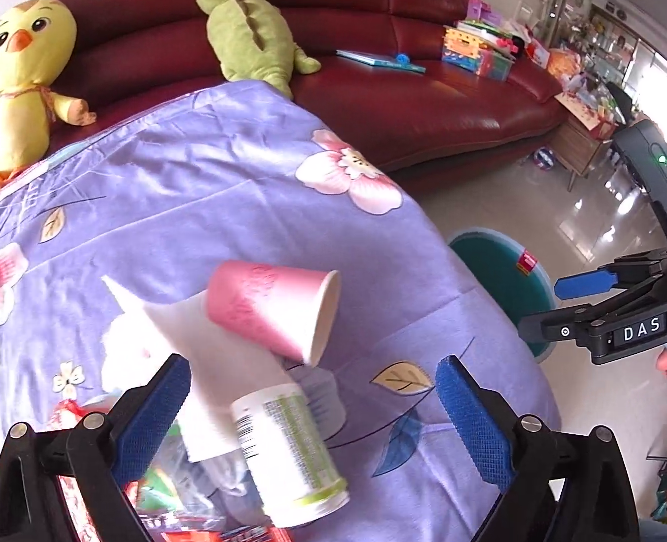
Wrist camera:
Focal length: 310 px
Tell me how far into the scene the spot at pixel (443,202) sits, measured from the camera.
About 114.4 cm

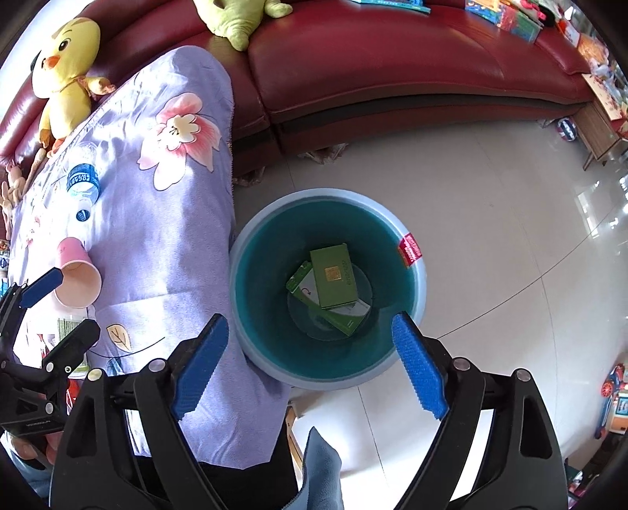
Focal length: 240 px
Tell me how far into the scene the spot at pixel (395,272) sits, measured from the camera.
About 31.6 cm

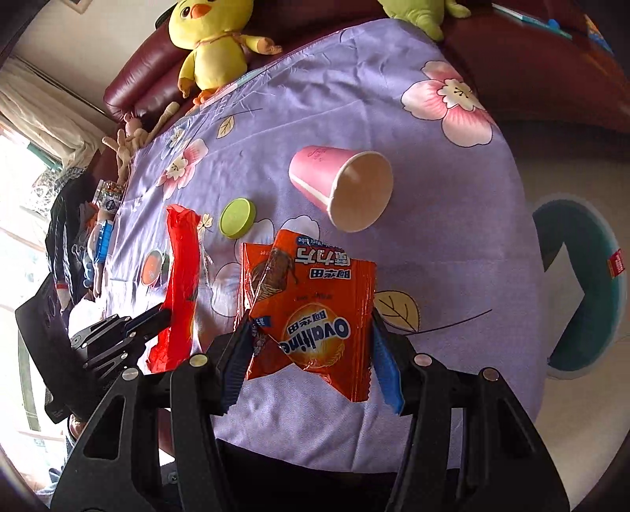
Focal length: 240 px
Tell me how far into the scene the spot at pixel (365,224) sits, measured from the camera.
About 21.6 cm

